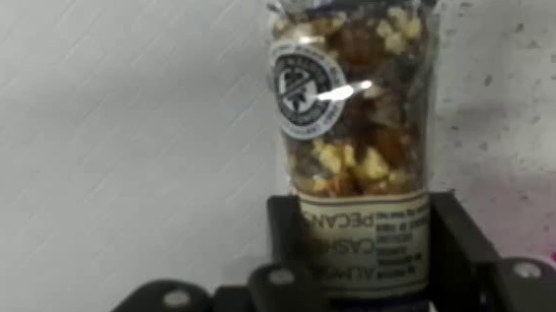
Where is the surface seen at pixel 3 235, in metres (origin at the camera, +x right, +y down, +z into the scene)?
(-0.092, 0.027, 0.235)

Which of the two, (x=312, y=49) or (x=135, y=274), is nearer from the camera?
(x=312, y=49)

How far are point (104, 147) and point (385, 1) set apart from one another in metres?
0.118

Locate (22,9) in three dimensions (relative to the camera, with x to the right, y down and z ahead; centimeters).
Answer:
(-7.6, -4.3, 20.9)

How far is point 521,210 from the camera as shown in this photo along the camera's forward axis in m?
0.239

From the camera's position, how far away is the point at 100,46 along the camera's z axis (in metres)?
0.213

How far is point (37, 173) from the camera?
22.7 centimetres

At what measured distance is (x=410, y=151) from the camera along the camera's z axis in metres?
0.149

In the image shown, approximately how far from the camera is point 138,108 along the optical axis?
0.221 meters

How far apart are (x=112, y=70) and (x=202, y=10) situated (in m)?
0.033

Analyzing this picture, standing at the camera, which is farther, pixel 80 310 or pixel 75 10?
pixel 80 310

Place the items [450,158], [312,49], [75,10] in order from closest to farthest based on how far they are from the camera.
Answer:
1. [312,49]
2. [75,10]
3. [450,158]

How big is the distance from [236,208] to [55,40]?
0.252 feet

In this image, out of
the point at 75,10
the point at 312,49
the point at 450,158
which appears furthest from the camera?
the point at 450,158

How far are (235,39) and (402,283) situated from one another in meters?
0.094

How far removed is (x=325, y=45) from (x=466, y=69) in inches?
3.69

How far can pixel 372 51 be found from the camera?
0.141 metres

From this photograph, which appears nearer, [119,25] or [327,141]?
[327,141]

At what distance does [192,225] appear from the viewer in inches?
9.25

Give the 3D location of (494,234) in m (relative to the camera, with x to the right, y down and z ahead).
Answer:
(0.071, 0.026, 0.242)

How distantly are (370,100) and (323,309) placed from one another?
0.047 meters

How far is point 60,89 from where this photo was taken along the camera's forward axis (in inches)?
8.56

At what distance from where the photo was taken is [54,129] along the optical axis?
22.2 centimetres
